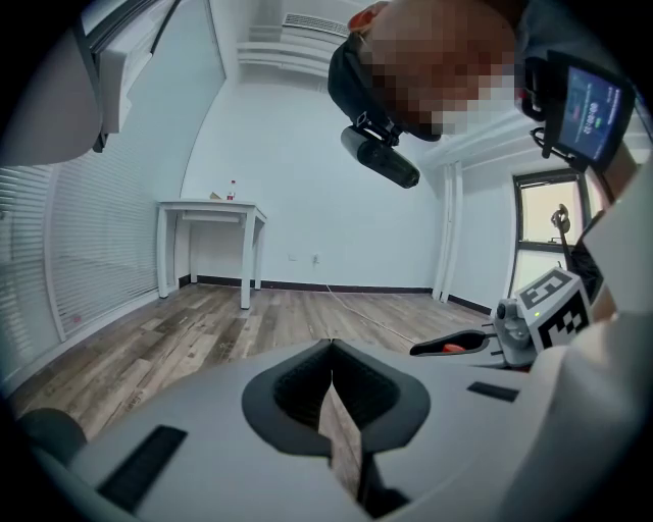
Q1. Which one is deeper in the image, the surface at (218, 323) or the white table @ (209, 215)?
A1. the white table @ (209, 215)

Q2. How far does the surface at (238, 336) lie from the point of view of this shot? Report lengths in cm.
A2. 69.3 centimeters

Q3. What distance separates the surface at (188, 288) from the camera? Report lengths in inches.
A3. 47.1 inches

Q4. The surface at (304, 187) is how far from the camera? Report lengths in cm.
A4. 156.4 centimeters

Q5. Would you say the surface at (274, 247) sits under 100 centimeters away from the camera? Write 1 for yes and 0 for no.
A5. 0

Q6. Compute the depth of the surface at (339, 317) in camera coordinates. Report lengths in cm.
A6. 112.6 centimeters

